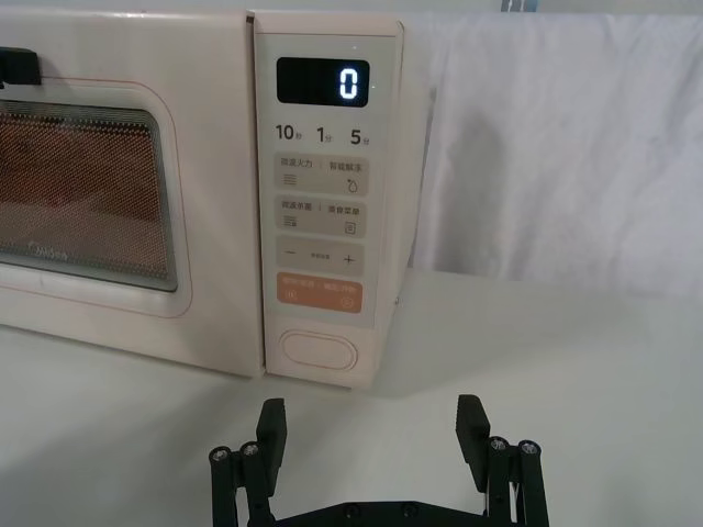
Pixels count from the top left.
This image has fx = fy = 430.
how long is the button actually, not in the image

56 mm

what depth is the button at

309 mm

